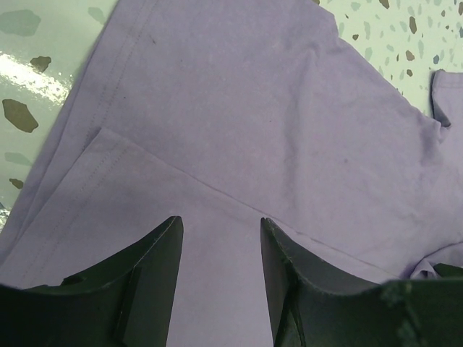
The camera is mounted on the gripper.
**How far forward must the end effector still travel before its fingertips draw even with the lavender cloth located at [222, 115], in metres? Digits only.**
0.110

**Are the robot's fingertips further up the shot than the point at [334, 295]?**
yes

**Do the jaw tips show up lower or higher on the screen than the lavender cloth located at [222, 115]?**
lower

